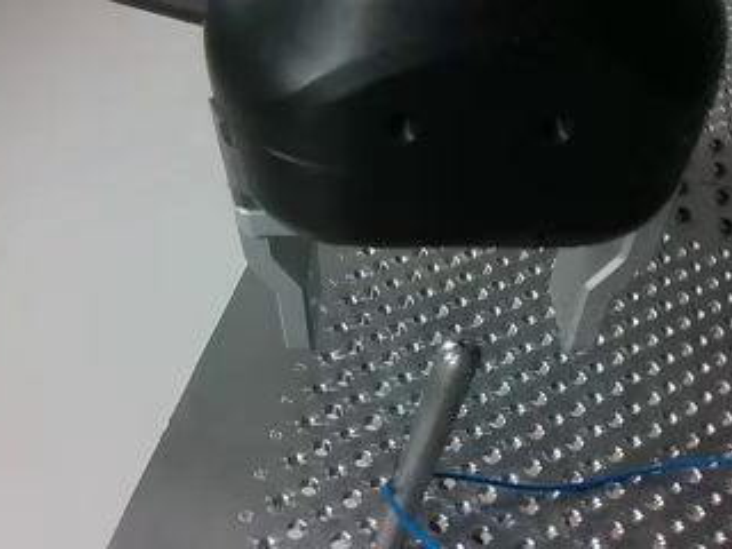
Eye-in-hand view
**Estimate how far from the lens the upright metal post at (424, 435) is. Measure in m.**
It's 0.210 m away.

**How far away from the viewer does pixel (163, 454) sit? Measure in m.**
Depth: 0.316 m.

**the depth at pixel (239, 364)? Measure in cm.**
35.1 cm from the camera.

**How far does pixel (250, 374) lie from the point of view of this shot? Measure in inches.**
The camera is 13.7 in from pixel (250, 374).

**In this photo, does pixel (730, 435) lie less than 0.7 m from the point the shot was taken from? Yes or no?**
yes

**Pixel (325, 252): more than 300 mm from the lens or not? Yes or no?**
yes

